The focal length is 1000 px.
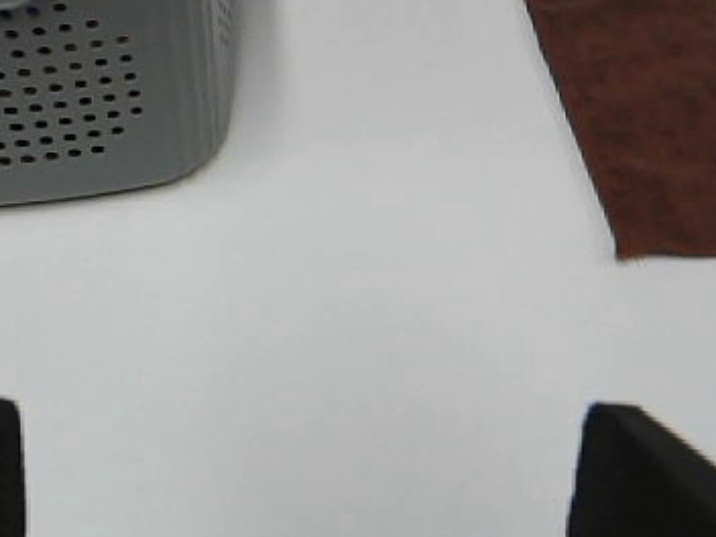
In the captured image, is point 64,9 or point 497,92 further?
point 497,92

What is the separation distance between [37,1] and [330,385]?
0.19m

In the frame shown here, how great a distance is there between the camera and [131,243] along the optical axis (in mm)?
461

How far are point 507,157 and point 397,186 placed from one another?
0.190 ft

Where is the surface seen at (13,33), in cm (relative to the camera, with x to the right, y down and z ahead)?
(-13.5, -9.2, 38.4)

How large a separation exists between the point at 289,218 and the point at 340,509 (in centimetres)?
14.5

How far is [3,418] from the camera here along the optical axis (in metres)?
0.11

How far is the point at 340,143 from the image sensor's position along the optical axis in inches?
19.75

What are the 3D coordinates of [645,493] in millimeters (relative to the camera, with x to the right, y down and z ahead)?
(28, 22, 103)

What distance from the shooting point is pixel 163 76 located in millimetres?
420

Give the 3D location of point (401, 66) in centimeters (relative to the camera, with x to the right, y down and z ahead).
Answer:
(2.4, -10.9, 53.8)

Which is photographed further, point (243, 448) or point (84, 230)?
point (84, 230)

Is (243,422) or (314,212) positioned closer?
(243,422)

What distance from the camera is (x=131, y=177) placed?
18.36 inches

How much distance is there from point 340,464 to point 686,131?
24.9cm

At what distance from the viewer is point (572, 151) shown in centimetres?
50.2

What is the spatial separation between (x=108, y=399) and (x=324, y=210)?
135mm

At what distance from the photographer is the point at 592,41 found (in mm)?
548

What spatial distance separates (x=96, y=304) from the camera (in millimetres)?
440

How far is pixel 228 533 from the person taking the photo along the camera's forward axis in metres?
0.38

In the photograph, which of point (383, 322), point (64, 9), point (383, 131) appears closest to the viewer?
point (64, 9)

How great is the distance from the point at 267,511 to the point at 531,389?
4.67 inches

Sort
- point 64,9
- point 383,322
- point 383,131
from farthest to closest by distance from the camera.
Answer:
point 383,131
point 383,322
point 64,9
